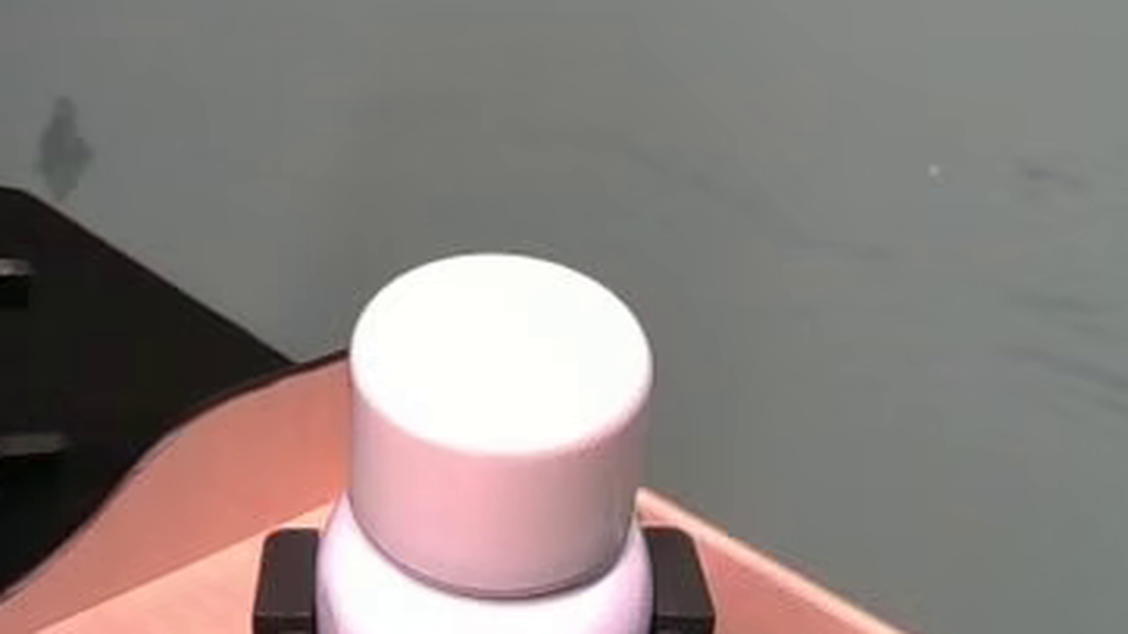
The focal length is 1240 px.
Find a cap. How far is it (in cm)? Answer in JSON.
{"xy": [501, 366], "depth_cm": 13.2}
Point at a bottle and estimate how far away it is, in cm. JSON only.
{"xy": [479, 560], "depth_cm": 12.8}
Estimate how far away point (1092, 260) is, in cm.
39.3
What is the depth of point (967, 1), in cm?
40.6
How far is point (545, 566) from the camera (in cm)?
13.0
